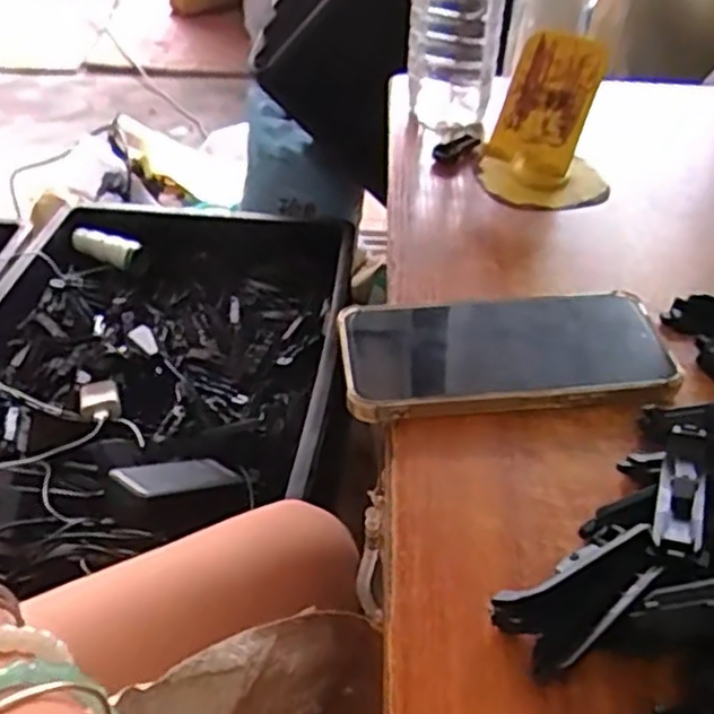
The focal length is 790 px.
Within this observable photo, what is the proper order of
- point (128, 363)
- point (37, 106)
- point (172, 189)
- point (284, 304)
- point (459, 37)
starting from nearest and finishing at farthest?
point (459, 37) < point (128, 363) < point (284, 304) < point (172, 189) < point (37, 106)

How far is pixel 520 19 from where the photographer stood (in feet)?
2.067

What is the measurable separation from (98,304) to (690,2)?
1.254m

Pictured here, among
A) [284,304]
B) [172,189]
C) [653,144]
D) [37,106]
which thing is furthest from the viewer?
[37,106]

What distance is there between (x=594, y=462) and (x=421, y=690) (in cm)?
14.2

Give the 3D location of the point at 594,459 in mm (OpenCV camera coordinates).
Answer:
(111, 48, 359)

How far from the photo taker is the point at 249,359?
3.120 ft

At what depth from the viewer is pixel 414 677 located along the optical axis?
0.902 ft

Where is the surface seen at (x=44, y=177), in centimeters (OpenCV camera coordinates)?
(-52.4, -29.9, 136.6)

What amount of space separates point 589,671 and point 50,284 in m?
0.926

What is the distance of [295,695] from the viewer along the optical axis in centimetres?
32.7

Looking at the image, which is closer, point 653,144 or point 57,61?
point 653,144

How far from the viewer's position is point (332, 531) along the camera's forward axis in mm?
474

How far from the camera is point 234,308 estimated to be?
3.382 feet

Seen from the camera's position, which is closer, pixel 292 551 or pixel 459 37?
pixel 292 551

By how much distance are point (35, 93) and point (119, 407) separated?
182.4 cm

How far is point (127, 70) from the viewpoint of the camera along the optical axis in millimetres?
2397

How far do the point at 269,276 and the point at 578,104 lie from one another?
2.078 ft

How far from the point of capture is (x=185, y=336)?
1004 millimetres

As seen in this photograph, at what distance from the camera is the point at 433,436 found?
374mm

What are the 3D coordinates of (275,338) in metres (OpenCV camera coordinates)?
(-0.100, -0.022, 0.971)

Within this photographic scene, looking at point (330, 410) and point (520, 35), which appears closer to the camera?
point (520, 35)
